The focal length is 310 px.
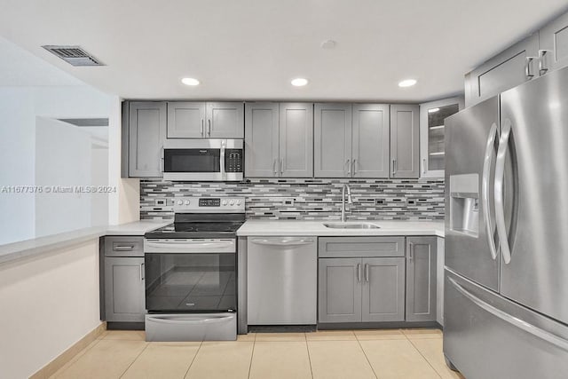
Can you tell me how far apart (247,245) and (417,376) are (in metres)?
1.51

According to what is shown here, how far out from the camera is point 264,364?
6.98ft

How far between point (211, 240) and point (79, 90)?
231 cm

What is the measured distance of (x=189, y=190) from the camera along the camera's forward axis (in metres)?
3.25

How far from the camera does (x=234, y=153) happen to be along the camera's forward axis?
2939mm

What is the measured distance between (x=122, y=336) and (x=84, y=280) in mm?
574

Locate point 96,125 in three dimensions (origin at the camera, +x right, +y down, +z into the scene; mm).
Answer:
(-2174, -740, 3535)

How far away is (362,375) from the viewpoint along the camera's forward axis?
2012 mm

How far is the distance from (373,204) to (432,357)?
153cm

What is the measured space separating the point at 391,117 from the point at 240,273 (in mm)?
2066

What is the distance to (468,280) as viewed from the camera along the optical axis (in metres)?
1.79

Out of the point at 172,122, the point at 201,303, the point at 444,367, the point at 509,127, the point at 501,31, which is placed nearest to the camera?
the point at 509,127

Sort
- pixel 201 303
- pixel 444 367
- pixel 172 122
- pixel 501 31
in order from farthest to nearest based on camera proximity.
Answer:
pixel 172 122 → pixel 201 303 → pixel 444 367 → pixel 501 31

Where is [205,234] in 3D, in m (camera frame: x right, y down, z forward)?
(-0.64, 0.37, 2.48)

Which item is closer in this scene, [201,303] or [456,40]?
[456,40]

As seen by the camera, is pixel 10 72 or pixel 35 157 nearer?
pixel 10 72

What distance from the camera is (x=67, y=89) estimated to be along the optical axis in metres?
3.26

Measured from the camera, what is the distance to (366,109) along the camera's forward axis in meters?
3.01

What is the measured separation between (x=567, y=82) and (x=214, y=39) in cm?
170

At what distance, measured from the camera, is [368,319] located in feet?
8.51

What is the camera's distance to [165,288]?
8.13 ft

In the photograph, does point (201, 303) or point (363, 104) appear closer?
point (201, 303)

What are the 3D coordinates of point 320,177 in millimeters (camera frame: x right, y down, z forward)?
(363, -122, 3006)
